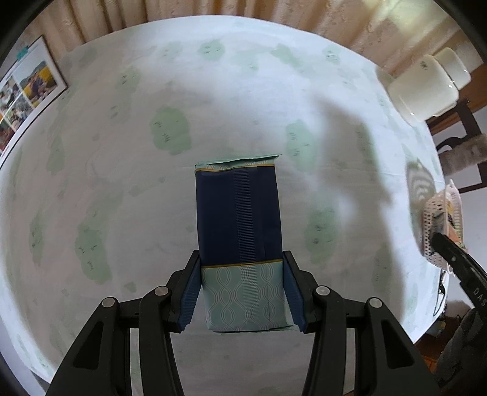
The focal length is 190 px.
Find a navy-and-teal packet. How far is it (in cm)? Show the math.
Pixel: (237, 199)
Edge pixels: (199, 249), (281, 241)
Apparent span = √((281 - 199)² + (249 - 241)²) = 82 px
True span ≈ 4.9 cm
Distance = focal length × true span / apparent span = 190 × 4.9 / 82 = 11.4 cm
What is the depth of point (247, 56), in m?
0.223
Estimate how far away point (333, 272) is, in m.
0.191
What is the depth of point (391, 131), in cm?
25.6
